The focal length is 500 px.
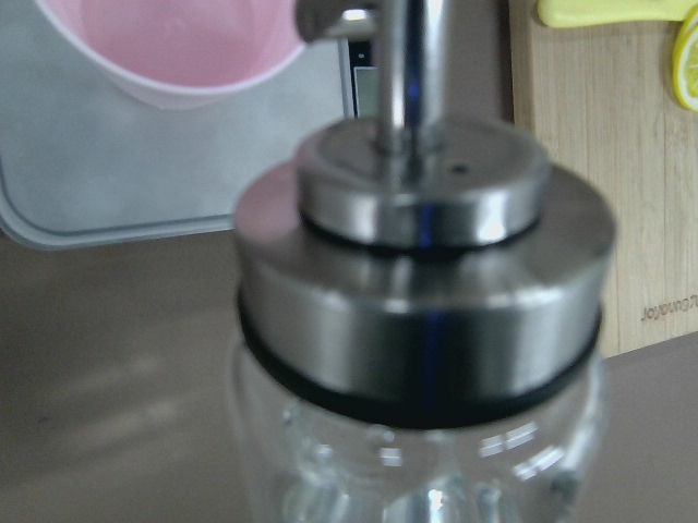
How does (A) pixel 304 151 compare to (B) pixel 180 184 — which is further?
(A) pixel 304 151

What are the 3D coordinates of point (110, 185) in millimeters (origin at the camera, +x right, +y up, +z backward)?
(-95, 29, -199)

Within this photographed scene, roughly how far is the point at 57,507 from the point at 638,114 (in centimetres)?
39.7

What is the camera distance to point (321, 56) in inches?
8.77

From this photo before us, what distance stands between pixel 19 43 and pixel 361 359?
182mm

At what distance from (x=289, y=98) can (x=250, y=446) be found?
176 mm

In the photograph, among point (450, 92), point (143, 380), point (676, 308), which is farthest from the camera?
point (676, 308)

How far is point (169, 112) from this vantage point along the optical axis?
20.2 cm

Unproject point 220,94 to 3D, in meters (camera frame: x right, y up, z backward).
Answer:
(-0.033, 0.043, -0.130)

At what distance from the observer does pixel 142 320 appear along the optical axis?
9.65 inches

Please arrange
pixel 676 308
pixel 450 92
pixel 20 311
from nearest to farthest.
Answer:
pixel 20 311 < pixel 450 92 < pixel 676 308

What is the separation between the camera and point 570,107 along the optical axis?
0.303 meters

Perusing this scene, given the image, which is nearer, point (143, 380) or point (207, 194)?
point (207, 194)

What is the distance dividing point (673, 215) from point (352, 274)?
0.250m

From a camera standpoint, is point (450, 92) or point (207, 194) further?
point (450, 92)

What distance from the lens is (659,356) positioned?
1.249 feet

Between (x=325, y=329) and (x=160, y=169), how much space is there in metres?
0.097

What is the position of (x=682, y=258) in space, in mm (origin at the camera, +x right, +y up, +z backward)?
(233, 1, -354)

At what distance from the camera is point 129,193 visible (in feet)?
0.661

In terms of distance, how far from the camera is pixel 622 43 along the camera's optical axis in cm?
31.0

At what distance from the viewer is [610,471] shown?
37.6 centimetres

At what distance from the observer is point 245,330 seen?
10.40 inches

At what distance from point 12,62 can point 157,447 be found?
18.3 cm
